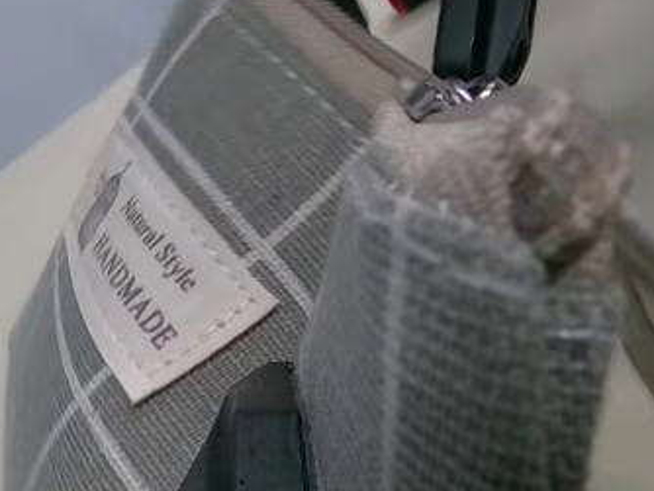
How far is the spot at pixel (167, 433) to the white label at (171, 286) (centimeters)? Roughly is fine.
About 3 centimeters apart.
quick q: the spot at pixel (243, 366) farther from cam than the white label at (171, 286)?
no
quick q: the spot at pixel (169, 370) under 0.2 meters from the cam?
yes
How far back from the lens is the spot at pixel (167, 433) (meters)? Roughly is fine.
Around 0.11 meters.
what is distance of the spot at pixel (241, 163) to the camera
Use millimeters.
Close to 132 millimeters.
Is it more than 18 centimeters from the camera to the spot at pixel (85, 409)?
no
